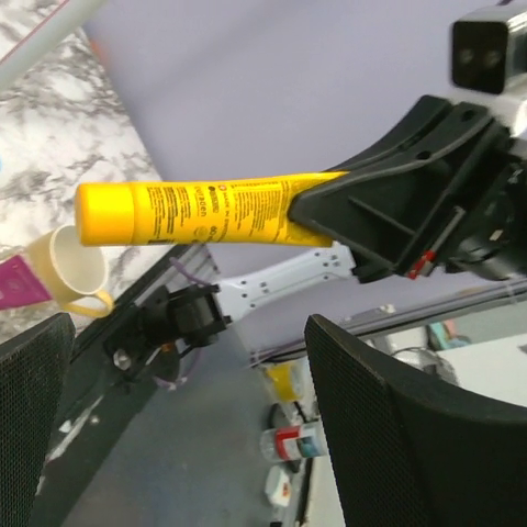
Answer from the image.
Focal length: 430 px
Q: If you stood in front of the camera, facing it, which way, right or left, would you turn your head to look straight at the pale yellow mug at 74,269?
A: right
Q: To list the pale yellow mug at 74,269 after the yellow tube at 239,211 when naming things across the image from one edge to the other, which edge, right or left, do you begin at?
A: right
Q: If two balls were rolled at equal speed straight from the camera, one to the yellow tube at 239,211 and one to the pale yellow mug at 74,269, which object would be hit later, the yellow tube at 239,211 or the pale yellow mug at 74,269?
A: the pale yellow mug
